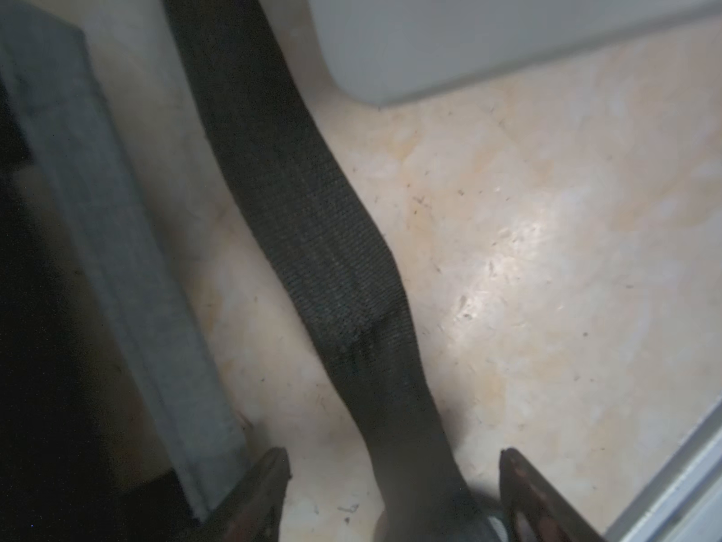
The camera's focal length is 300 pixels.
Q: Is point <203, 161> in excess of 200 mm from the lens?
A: no
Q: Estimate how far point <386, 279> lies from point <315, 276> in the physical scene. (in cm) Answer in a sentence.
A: The distance from point <315, 276> to point <386, 279> is 2.2 cm.
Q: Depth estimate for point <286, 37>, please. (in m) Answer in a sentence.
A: Looking through the camera, point <286, 37> is about 0.087 m away.
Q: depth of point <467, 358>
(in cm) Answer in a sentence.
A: The distance between the lens and point <467, 358> is 10.0 cm.
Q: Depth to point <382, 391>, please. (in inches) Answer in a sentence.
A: The range from the camera to point <382, 391> is 3.8 in.
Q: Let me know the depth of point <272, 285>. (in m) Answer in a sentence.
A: The camera is separated from point <272, 285> by 0.095 m.
